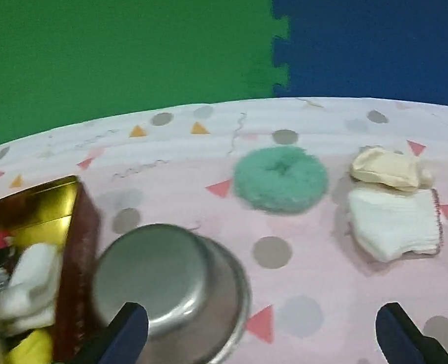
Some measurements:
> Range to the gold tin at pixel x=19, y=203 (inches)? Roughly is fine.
Roughly 11 in from the viewpoint.
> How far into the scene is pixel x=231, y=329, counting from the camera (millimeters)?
It's roughly 186 mm from the lens.
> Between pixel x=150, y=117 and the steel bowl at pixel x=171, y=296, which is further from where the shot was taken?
Pixel x=150, y=117, it's more distant.
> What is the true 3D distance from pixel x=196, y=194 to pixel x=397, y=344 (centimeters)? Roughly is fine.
approx 24 cm
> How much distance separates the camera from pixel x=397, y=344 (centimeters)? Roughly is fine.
Close to 8 cm.
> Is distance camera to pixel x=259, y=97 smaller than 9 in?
Nope.
